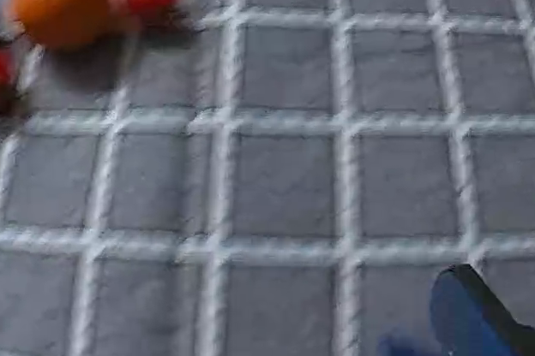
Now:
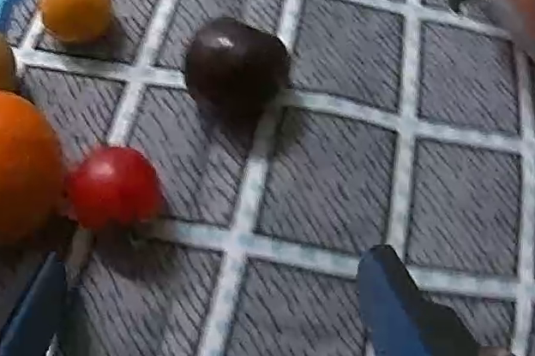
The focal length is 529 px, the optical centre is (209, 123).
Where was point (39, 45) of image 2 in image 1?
out of view
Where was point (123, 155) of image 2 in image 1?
out of view
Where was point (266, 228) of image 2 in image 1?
[251, 8]
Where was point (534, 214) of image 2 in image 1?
out of view
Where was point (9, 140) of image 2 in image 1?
out of view
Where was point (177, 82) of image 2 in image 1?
out of view
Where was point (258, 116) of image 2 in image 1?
out of view
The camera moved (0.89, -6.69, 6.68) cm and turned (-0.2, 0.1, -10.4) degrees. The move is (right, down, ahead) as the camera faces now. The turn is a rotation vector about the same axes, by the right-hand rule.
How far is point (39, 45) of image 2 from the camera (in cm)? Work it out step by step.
In image 1: out of view, so can't triangulate
Depth ~ 15.8 cm
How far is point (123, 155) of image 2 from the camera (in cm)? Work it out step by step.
In image 1: out of view, so can't triangulate
Depth ~ 12.2 cm
